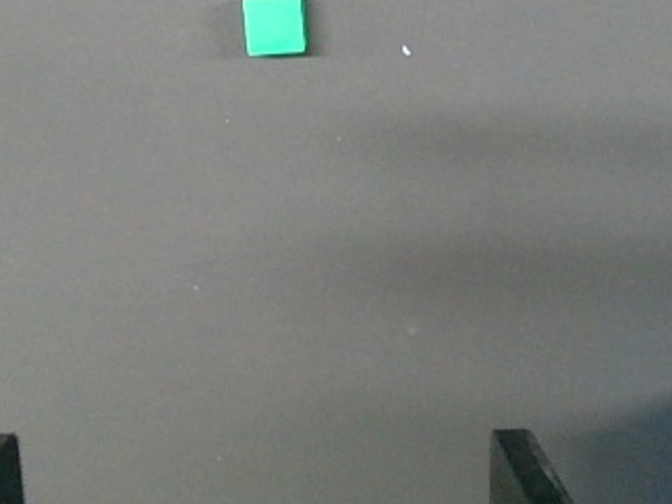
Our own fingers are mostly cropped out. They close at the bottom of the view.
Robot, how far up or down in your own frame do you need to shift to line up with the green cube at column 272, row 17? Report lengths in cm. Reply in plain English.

Jog 13.4 cm up.

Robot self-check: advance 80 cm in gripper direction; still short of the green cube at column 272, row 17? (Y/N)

N

